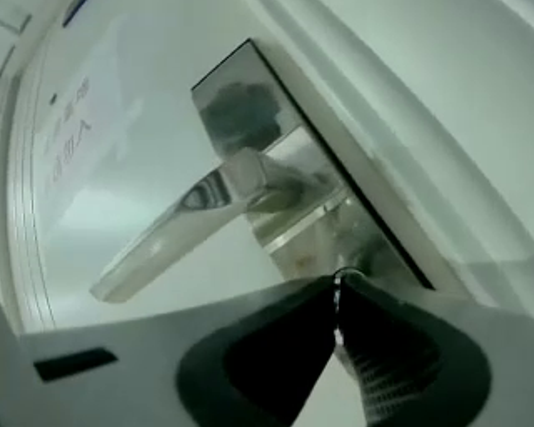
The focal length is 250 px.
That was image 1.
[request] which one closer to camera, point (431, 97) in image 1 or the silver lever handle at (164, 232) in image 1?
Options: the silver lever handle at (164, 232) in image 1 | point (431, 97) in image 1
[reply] point (431, 97) in image 1
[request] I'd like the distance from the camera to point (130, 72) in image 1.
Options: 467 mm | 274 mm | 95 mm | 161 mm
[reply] 274 mm
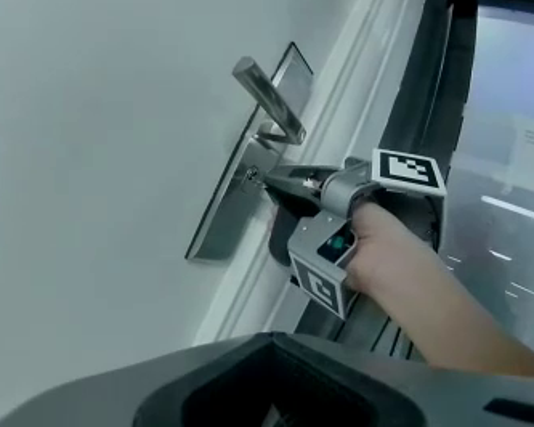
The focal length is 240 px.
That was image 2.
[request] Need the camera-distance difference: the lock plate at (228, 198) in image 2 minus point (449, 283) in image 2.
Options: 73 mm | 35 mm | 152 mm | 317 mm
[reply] 152 mm
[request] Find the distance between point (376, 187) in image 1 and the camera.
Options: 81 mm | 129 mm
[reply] 129 mm
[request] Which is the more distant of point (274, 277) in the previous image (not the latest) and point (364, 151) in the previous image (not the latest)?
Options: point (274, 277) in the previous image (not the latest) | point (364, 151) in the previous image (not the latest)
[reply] point (274, 277) in the previous image (not the latest)
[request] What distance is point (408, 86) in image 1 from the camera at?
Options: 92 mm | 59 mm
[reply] 92 mm
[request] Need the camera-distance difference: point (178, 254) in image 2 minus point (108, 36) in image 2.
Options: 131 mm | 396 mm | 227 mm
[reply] 131 mm
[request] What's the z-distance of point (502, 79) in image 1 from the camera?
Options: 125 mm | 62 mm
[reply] 62 mm
